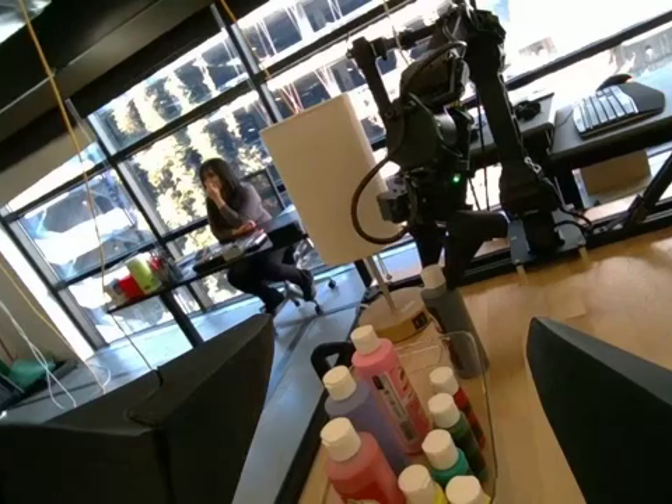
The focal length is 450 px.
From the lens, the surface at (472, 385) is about 0.59 m away.
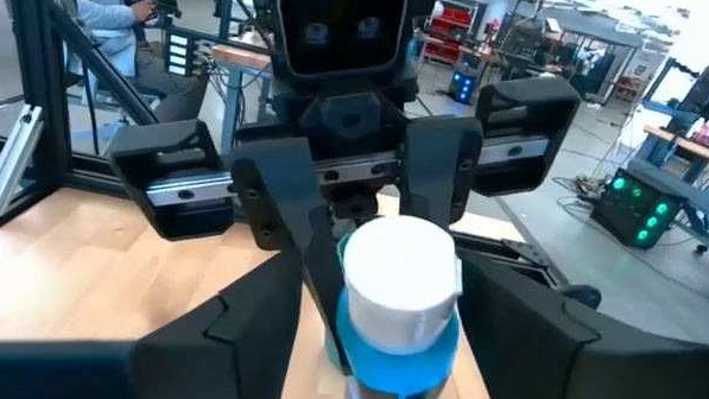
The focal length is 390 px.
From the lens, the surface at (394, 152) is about 0.16 m away.
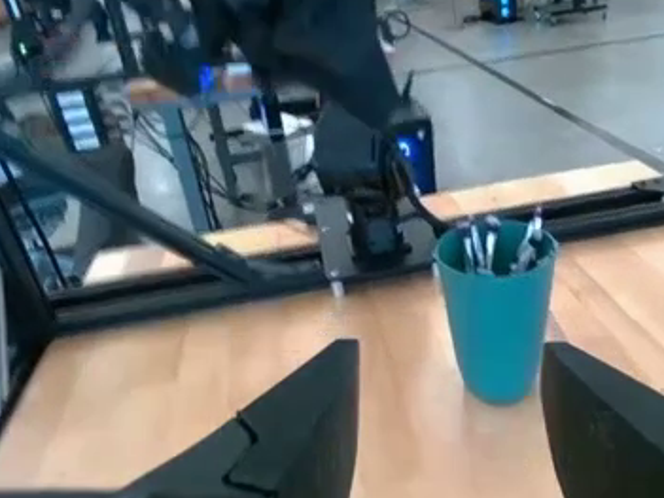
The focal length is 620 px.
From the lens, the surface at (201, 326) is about 0.63 m away.
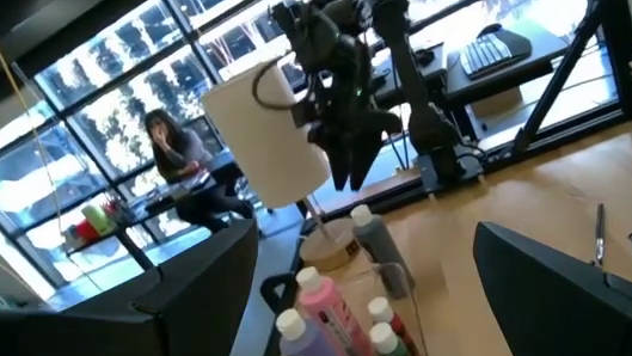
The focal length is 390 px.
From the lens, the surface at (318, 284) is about 0.49 m away.
